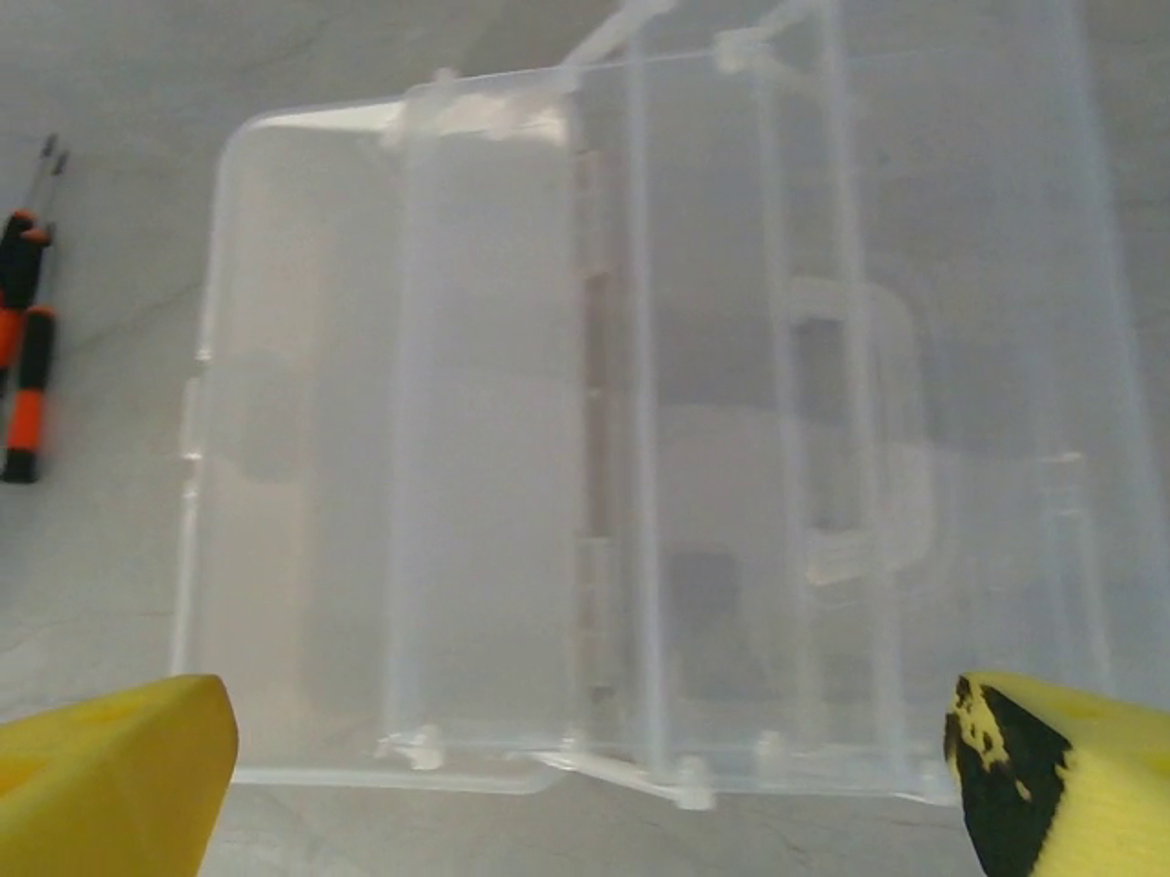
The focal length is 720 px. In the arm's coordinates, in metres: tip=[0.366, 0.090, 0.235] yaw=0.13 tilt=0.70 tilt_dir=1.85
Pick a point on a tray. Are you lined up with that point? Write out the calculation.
Tray: pixel (384, 457)
Spot straight below the gripper: (651, 639)
Offset right in the image: about -0.122 m
Offset up in the image: about 0.083 m
Image right, in the arm's axes = (cos(yaw), sin(yaw)) = (cos(0.13), sin(0.13)) = (0.992, 0.130)
Image up, in the arm's axes = (-sin(yaw), cos(yaw)) = (-0.130, 0.992)
Move = offset right * image right + offset up * image up = -0.122 * (0.992, 0.130) + 0.083 * (-0.130, 0.992) = (-0.132, 0.066) m
New position = tip + move = (0.366, 0.090) + (-0.132, 0.066) = (0.234, 0.156) m
Length of the move = sqrt((-0.132)^2 + 0.066^2) = 0.148 m
Lined up (within 0.02 m)? 0.148 >= 0.02, so no
